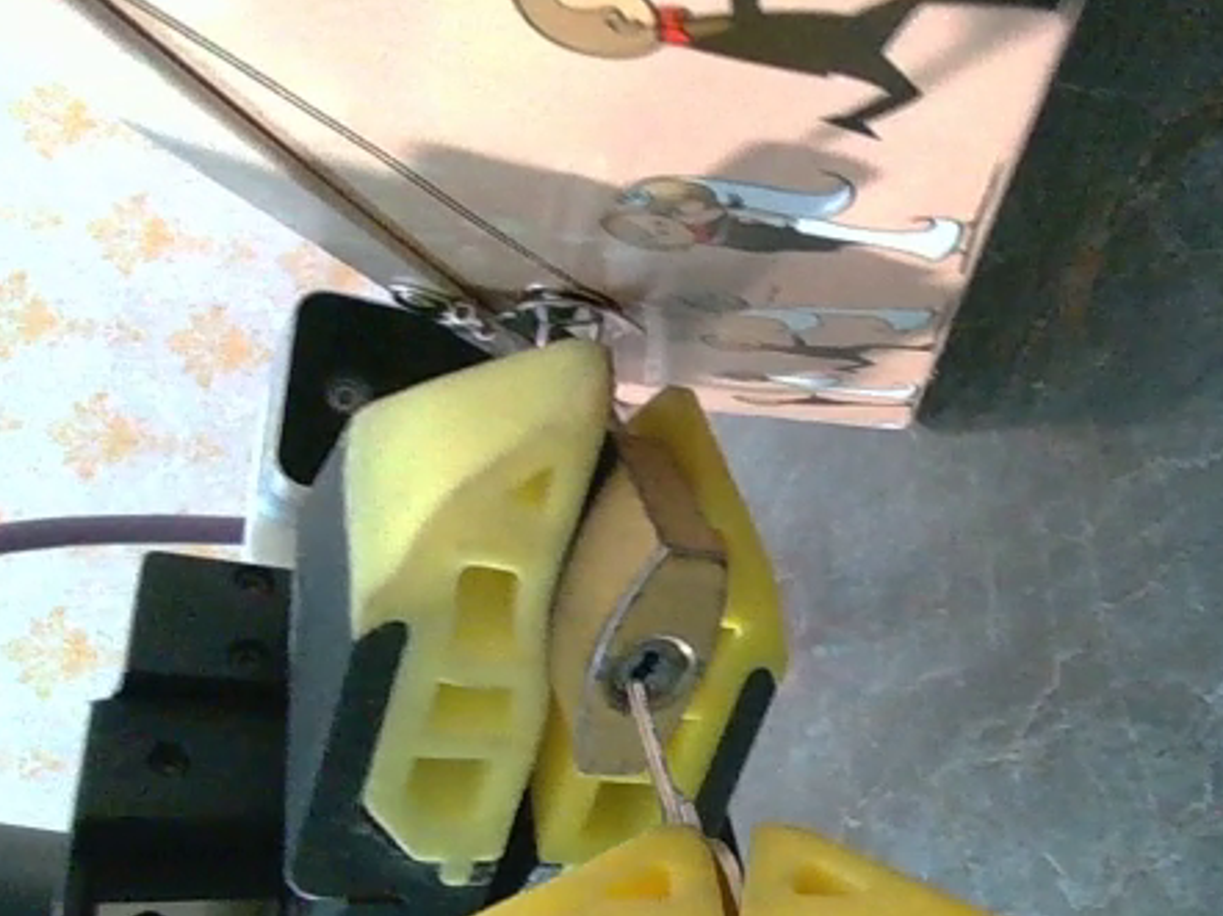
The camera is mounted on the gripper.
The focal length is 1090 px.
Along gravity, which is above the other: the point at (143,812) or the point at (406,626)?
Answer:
point at (143,812)
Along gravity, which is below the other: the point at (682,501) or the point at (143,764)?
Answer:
point at (682,501)
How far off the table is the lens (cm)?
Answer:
10.9
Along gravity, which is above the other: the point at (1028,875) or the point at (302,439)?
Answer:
point at (302,439)
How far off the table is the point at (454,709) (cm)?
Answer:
10.5
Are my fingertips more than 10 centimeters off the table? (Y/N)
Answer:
N
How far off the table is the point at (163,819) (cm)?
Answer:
14.1
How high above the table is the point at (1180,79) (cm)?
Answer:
0.0
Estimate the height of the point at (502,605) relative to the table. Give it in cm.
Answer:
10.1
